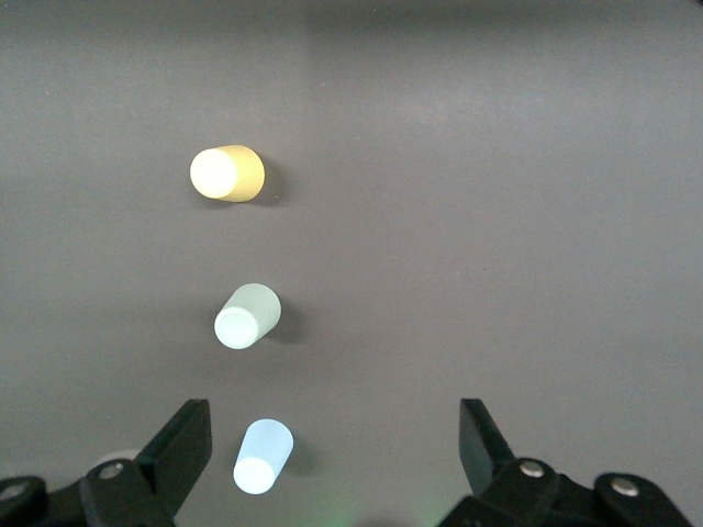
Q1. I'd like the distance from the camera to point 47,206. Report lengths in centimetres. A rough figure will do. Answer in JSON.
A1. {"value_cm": 60}

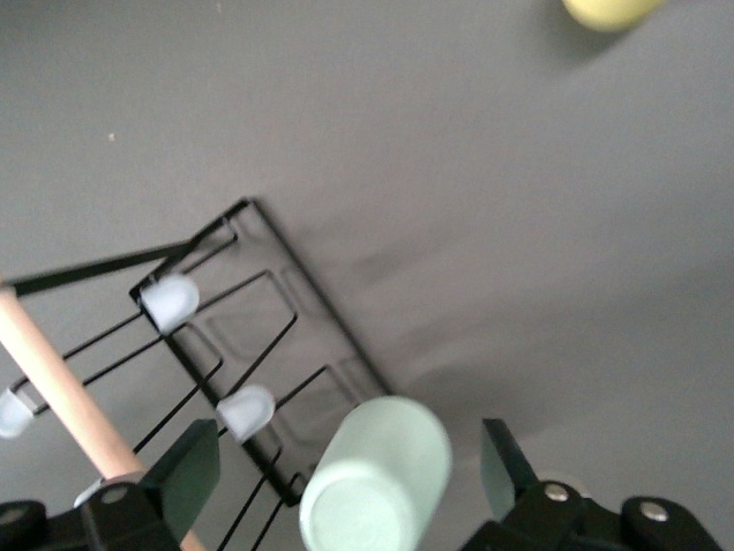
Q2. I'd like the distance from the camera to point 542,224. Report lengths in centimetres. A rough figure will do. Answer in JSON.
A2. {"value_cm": 32}

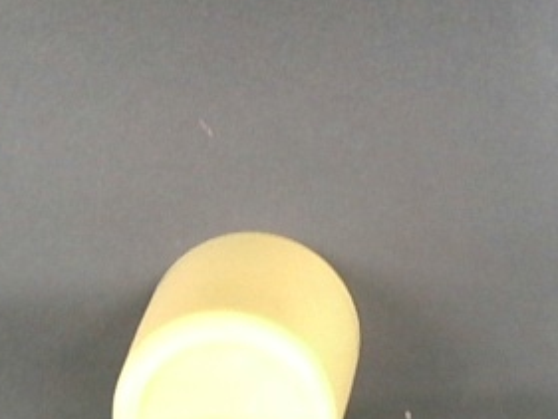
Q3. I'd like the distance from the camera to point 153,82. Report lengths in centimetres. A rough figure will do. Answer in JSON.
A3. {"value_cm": 26}

